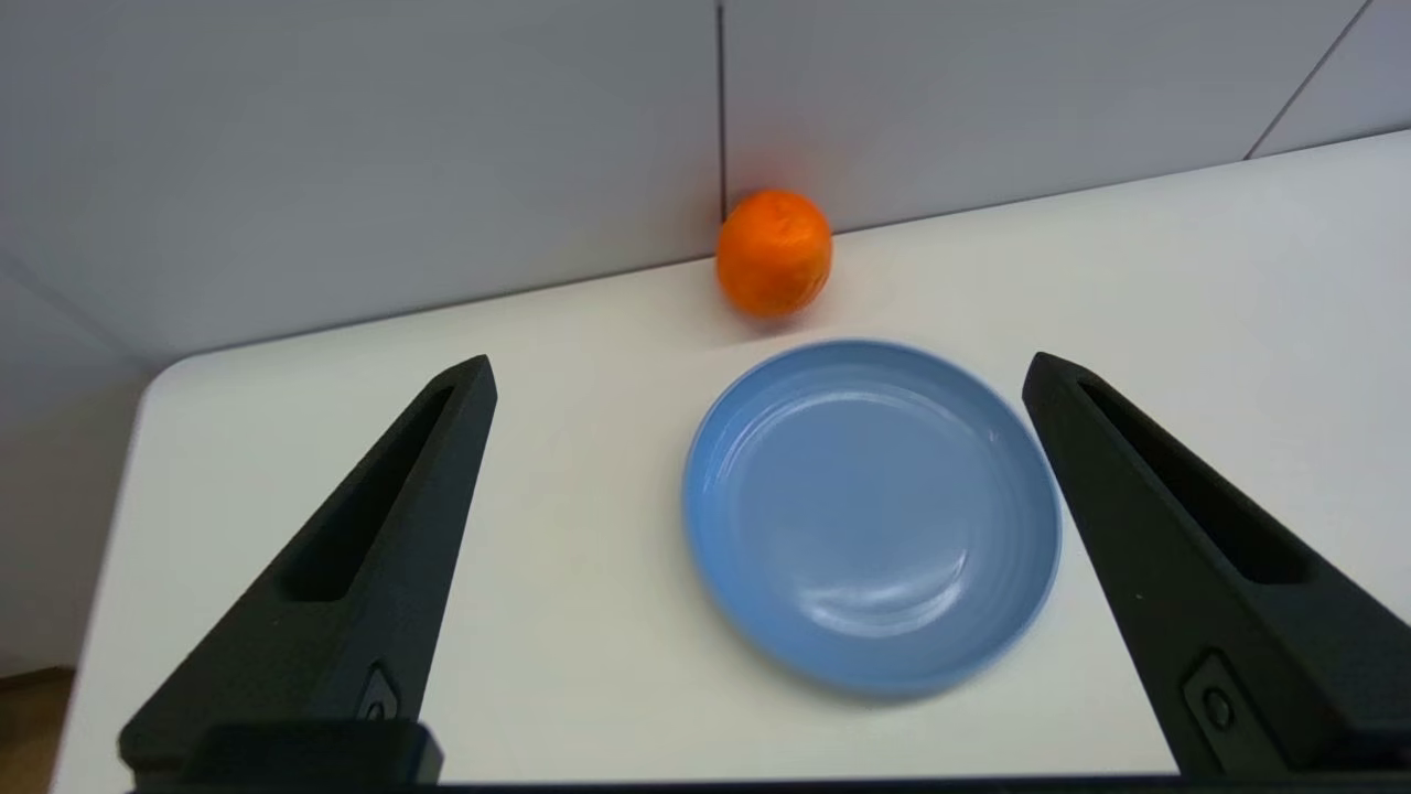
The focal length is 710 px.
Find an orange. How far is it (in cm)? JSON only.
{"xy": [775, 253], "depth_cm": 42.2}
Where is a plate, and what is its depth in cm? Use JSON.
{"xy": [871, 512], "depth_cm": 40.0}
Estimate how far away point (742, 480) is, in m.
0.410
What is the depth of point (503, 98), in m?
0.371
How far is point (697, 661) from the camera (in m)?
0.365
